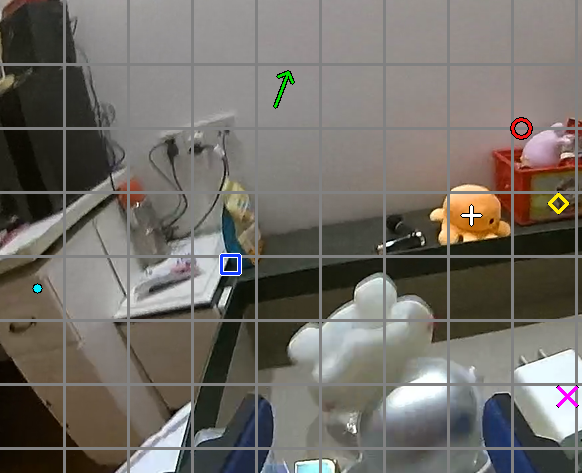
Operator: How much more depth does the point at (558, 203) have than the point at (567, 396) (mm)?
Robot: 786 millimetres
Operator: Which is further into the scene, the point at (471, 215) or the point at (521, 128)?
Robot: the point at (521, 128)
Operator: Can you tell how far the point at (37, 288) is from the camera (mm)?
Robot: 782 millimetres
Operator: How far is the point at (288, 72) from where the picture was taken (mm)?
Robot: 1083 millimetres
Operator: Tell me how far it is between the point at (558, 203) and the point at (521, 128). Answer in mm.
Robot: 274 millimetres
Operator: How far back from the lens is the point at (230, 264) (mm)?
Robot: 1120 millimetres
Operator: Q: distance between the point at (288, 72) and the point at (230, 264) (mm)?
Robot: 549 millimetres
